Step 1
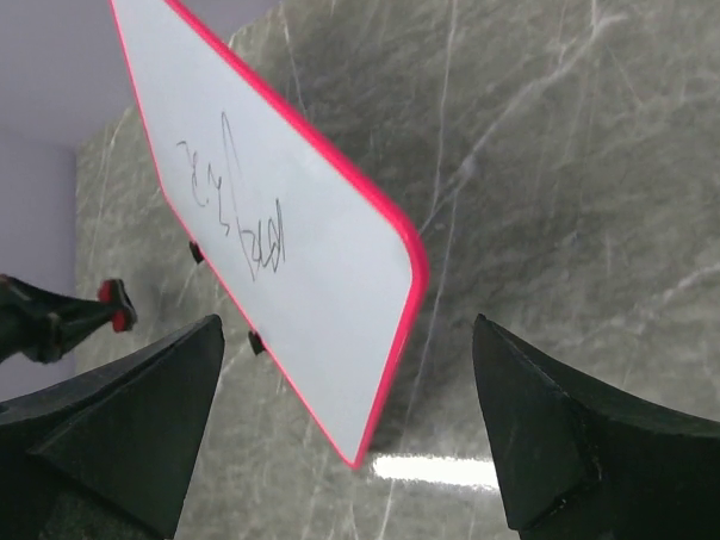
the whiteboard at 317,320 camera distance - 31.9 centimeters
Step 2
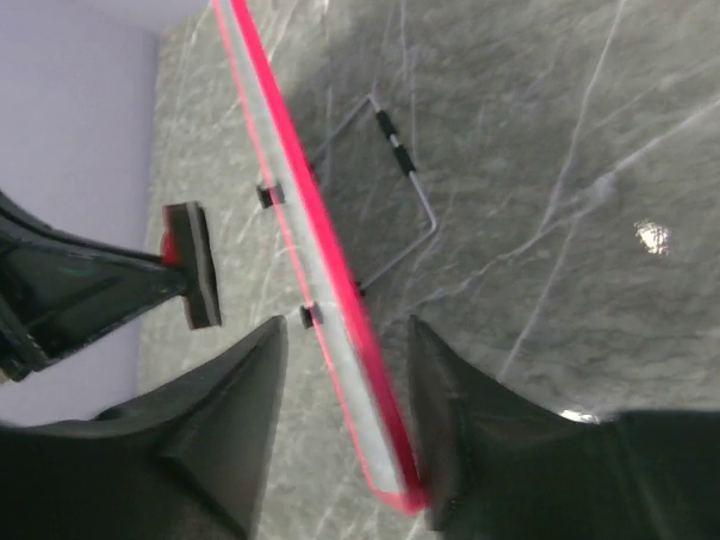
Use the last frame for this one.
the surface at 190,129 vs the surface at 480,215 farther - the surface at 190,129
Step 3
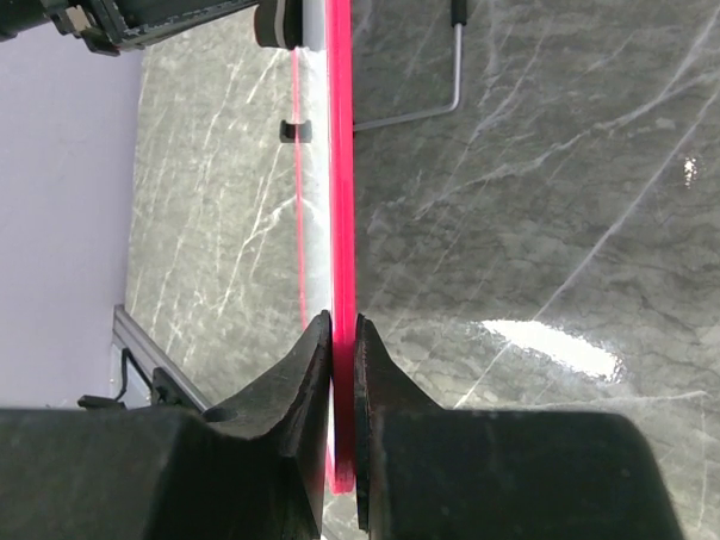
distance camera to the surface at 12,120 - 63.4 centimeters
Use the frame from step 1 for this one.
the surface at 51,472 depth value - 6.9 centimeters
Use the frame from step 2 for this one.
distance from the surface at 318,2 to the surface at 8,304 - 41.5 centimeters
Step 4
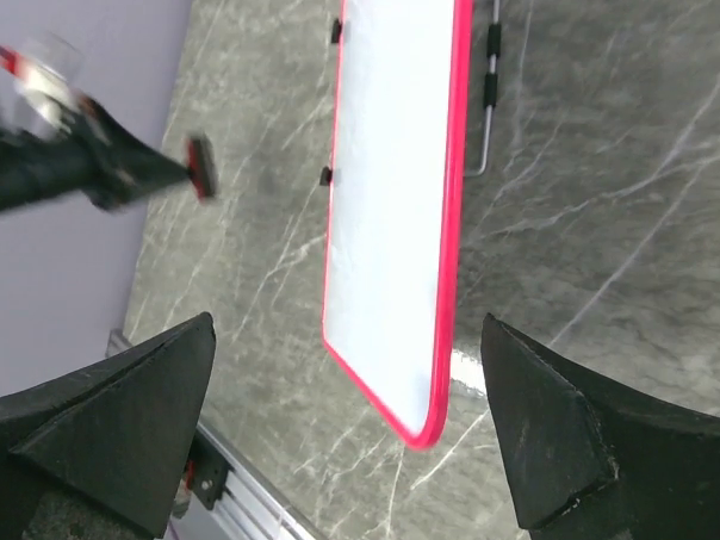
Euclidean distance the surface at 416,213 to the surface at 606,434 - 14.2 centimeters
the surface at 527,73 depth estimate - 36.4 centimeters
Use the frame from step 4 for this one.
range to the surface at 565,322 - 33.4 centimeters
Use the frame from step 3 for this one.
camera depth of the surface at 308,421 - 7.0 centimeters
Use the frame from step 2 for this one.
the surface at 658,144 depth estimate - 26.8 centimeters
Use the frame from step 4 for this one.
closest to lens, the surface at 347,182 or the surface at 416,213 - the surface at 416,213
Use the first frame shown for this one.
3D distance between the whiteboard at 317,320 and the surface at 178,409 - 20.7 centimeters
